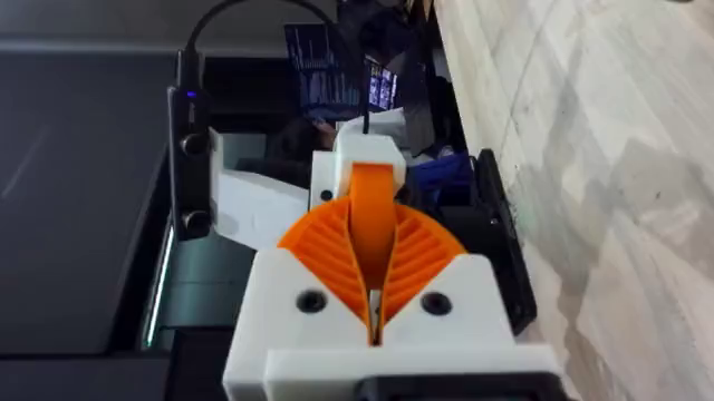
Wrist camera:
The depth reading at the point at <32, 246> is 2.11 m.
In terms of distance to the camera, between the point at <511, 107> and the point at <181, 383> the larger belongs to the point at <181, 383>.
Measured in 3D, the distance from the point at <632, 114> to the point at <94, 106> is 2.95 m.
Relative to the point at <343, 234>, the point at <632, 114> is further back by 0.11 m.
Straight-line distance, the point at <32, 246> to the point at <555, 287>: 2.58 m.
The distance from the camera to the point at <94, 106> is 2.52 m.
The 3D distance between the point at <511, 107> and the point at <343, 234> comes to 0.35 m.
